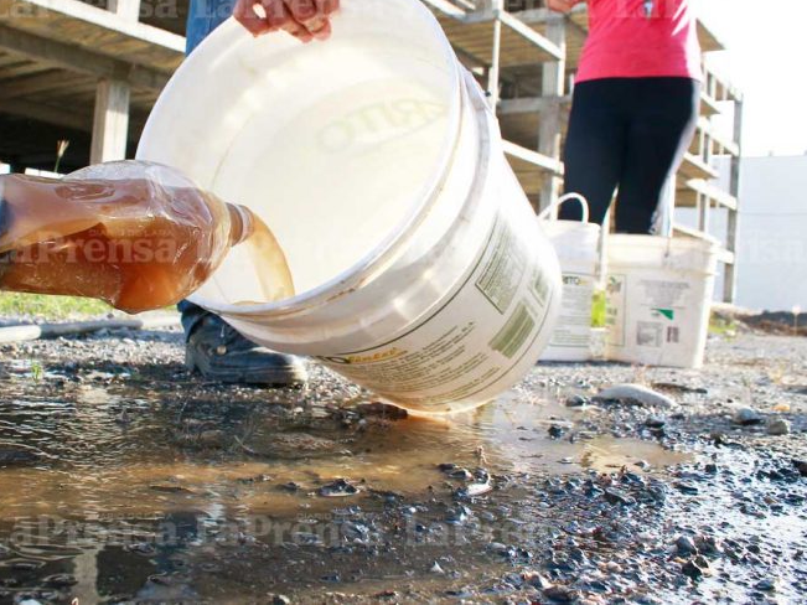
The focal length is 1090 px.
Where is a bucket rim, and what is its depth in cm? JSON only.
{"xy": [422, 198], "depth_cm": 79.9}
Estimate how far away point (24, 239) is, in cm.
75.2
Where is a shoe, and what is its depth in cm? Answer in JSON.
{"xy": [238, 357], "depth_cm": 118.6}
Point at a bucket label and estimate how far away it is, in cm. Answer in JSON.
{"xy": [463, 332], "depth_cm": 87.7}
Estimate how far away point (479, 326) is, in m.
0.881
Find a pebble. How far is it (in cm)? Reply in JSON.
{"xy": [635, 396], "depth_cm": 121.0}
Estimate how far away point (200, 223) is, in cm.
82.7
